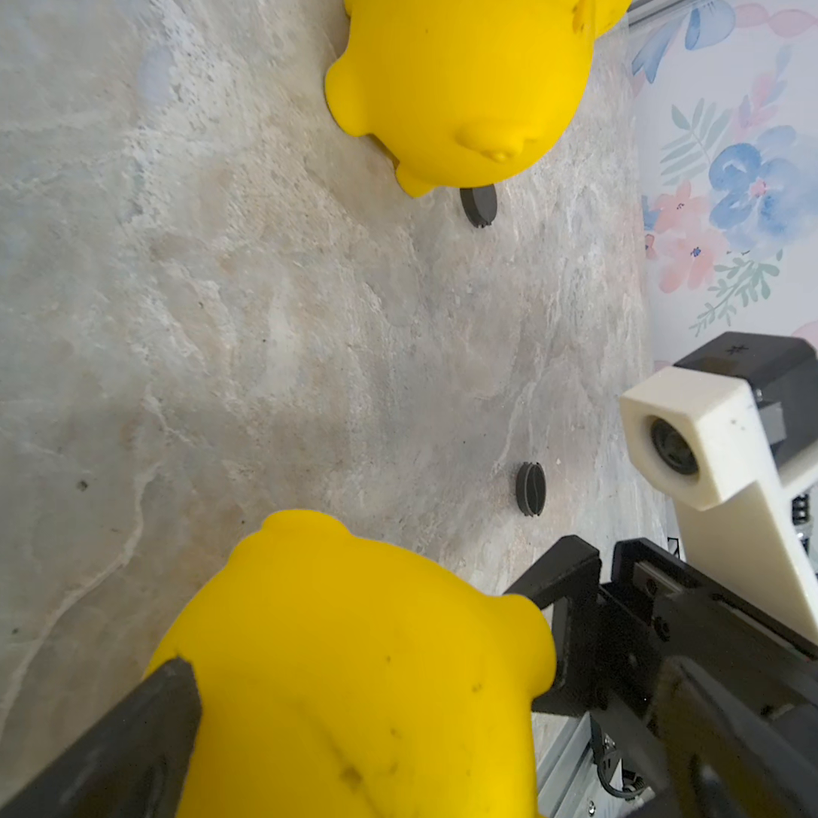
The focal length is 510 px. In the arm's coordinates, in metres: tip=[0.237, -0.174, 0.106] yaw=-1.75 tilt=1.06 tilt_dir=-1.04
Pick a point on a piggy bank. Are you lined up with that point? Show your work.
Piggy bank: pixel (478, 15)
Spot straight below the gripper: (396, 668)
Gap right in the picture ≈ 0.054 m
Gap up in the picture ≈ 0.181 m
Picture right, in the arm's axes = (cos(yaw), sin(yaw)) = (cos(-1.75), sin(-1.75)) = (-0.178, -0.984)
Picture up, in the arm's axes = (-sin(yaw), cos(yaw)) = (0.984, -0.178)
Move = gap right * picture right + gap up * picture up = 0.054 * (-0.178, -0.984) + 0.181 * (0.984, -0.178) = (0.168, -0.085) m
Goal = tip + move = (0.237, -0.174) + (0.168, -0.085) = (0.405, -0.259) m
Length of the move = sqrt(0.168^2 + (-0.085)^2) = 0.188 m
Lined up (within 0.02 m)? 0.188 >= 0.02, so no
